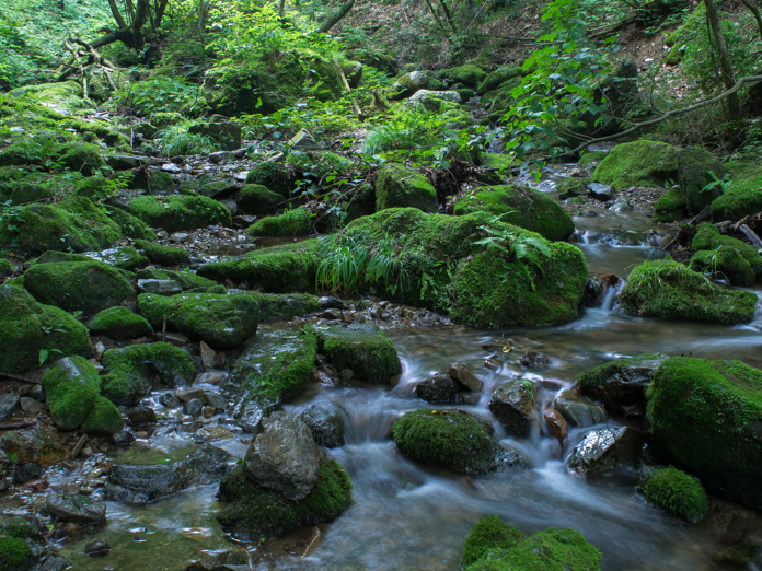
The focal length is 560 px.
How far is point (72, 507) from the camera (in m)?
2.79
